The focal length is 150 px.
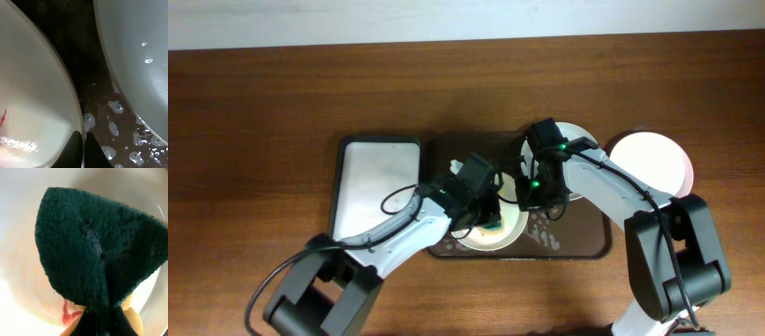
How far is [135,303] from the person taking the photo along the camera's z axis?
0.142 m

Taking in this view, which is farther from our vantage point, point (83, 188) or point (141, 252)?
point (83, 188)

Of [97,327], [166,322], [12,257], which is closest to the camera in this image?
[97,327]

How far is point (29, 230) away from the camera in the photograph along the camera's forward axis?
10.6cm

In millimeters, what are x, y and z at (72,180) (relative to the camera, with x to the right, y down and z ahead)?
(-8, -49, 106)

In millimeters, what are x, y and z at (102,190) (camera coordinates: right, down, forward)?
(14, -46, 113)

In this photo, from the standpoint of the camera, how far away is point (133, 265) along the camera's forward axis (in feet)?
0.258

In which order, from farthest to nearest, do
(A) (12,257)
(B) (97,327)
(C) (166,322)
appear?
(C) (166,322)
(A) (12,257)
(B) (97,327)

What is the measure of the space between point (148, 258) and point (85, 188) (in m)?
0.068

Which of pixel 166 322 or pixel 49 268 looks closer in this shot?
pixel 49 268

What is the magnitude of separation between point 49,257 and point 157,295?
0.121 metres

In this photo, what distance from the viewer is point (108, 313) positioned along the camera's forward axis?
0.239 ft

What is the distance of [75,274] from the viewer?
84mm

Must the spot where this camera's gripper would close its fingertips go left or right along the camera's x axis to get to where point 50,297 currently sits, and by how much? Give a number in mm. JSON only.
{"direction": "left", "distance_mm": 37}

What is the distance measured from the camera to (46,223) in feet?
0.281

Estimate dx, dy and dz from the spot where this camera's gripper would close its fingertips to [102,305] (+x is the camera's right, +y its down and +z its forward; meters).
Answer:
(-0.003, -0.006, -0.017)

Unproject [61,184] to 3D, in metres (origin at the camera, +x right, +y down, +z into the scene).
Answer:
(-0.014, -0.045, 0.104)

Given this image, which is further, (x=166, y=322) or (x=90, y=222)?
(x=166, y=322)

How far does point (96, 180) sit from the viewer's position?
11.0cm

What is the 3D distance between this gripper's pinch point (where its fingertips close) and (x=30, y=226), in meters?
0.070

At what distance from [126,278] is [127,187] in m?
0.076

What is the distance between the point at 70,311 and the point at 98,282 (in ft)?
0.193

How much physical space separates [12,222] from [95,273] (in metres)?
0.063

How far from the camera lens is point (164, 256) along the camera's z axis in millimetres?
74

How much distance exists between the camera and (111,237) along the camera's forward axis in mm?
82

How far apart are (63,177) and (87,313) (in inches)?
3.37

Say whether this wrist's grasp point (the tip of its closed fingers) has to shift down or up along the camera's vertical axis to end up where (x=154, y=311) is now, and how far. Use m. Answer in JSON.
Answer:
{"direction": "down", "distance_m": 0.029}
